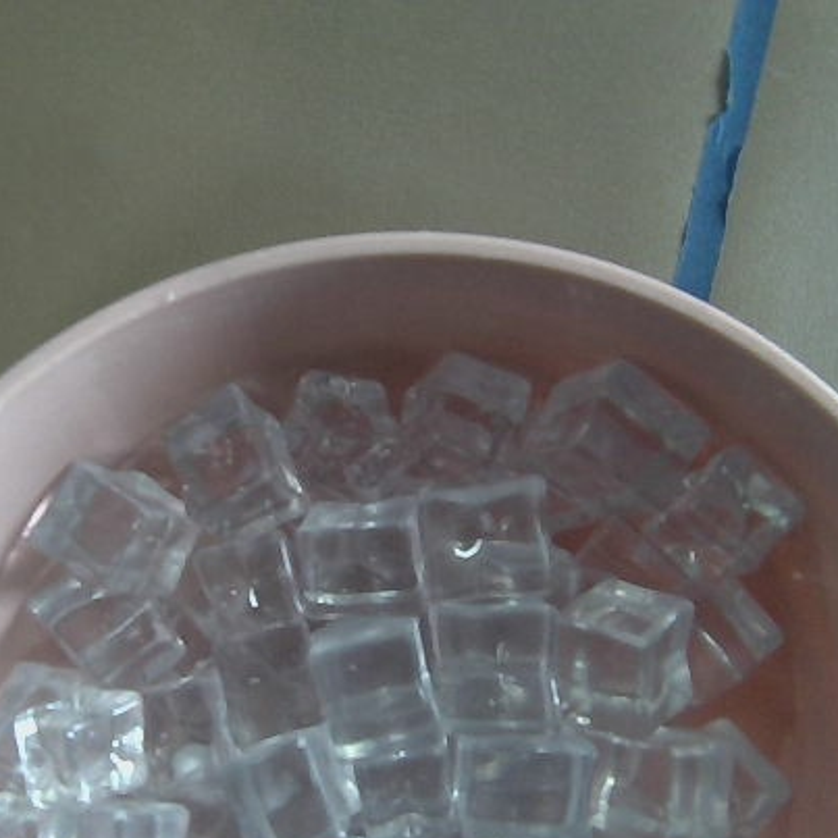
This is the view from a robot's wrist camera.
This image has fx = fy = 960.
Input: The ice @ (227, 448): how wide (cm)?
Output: I'd put it at 2.3 cm.
